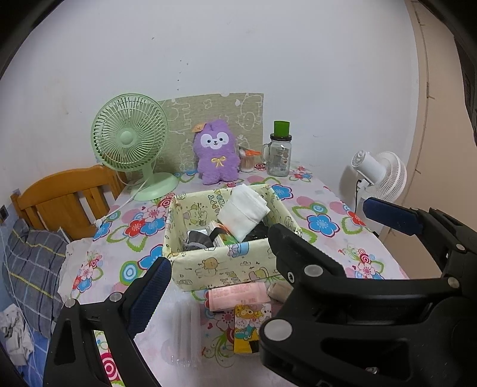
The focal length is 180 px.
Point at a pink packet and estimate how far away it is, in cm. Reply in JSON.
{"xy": [236, 294], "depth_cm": 26.3}
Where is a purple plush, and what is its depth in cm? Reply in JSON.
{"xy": [217, 153], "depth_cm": 55.3}
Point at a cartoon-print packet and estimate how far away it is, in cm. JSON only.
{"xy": [247, 330], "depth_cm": 20.1}
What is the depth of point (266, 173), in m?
0.644
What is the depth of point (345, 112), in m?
0.653
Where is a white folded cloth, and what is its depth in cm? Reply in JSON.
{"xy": [243, 213], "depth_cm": 32.6}
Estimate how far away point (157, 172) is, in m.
0.661
